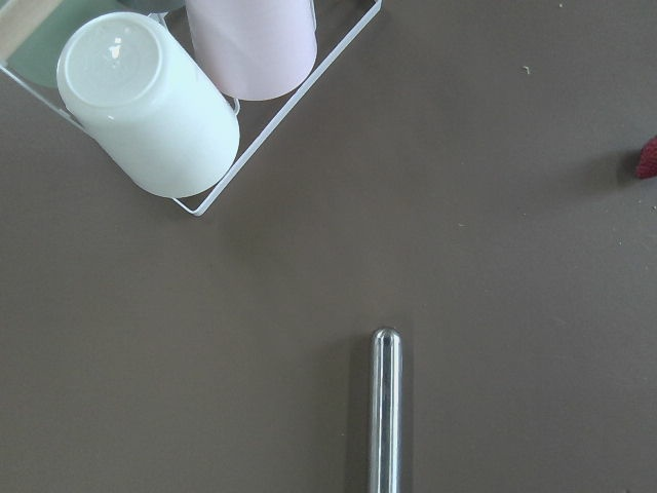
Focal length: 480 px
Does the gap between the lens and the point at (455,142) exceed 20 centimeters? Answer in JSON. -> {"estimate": true}
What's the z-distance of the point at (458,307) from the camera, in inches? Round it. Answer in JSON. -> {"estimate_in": 14}
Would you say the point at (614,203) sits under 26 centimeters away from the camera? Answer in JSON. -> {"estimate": false}
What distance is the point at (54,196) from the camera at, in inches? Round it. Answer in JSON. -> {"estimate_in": 14}
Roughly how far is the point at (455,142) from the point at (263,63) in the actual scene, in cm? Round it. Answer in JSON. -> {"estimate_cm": 18}
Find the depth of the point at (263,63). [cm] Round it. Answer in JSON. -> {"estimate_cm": 26}
